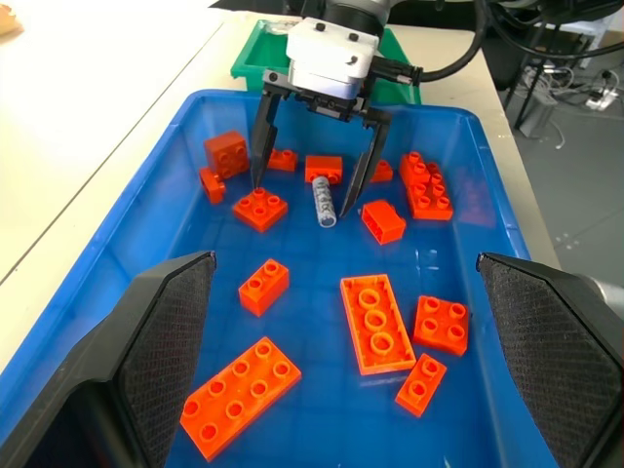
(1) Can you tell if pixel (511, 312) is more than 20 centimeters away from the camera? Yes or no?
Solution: no
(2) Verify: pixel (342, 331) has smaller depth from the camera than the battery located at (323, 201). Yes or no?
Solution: yes
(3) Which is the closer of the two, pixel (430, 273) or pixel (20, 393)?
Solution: Pixel (20, 393).
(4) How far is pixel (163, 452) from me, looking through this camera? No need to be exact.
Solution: About 7 centimeters.
